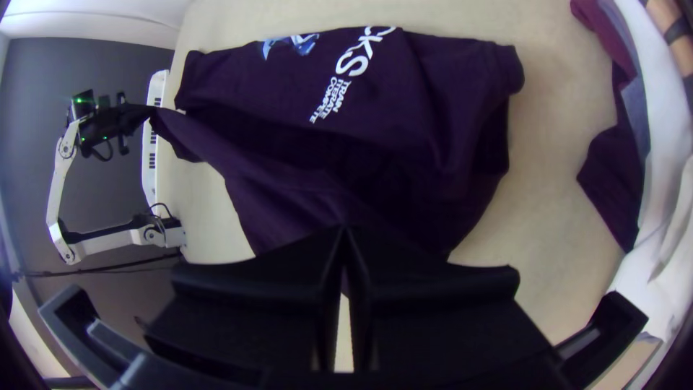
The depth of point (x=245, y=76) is thirty centimetres.
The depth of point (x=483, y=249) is seventeen centimetres.
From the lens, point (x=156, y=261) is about one hundred seven centimetres away.
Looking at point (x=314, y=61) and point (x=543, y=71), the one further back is point (x=314, y=61).
